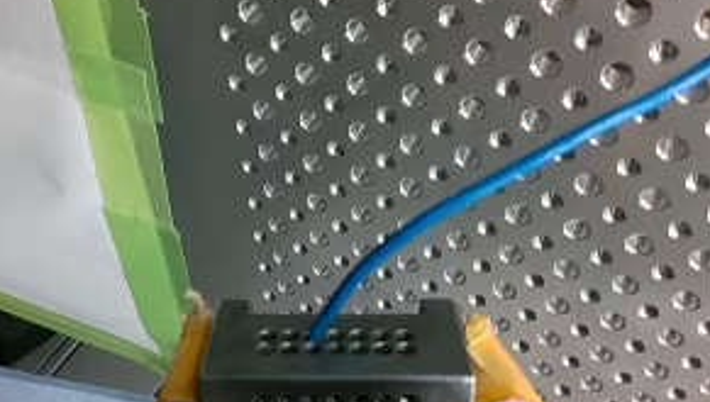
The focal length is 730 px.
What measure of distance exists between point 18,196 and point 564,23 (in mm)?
310

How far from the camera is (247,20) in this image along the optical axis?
25.7cm

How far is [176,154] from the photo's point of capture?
1.042 feet

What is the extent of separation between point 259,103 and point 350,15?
5.8cm

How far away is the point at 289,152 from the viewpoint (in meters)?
0.289

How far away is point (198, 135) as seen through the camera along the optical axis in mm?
304

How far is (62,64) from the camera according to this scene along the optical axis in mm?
312

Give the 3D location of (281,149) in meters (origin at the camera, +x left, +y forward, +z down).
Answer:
(0.029, 0.290, -0.020)

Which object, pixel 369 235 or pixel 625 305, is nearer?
pixel 625 305

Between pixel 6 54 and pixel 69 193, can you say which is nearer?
pixel 6 54

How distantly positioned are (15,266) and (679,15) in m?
0.402

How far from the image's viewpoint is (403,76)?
24.6 cm

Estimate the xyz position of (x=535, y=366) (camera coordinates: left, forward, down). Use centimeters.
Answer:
(-7.7, 31.4, 7.1)

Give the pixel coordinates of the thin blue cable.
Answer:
(537, 157)

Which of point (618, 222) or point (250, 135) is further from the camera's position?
point (250, 135)

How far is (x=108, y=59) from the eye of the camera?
297 millimetres

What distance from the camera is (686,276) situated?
25.2cm

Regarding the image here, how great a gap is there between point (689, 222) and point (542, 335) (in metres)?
0.083
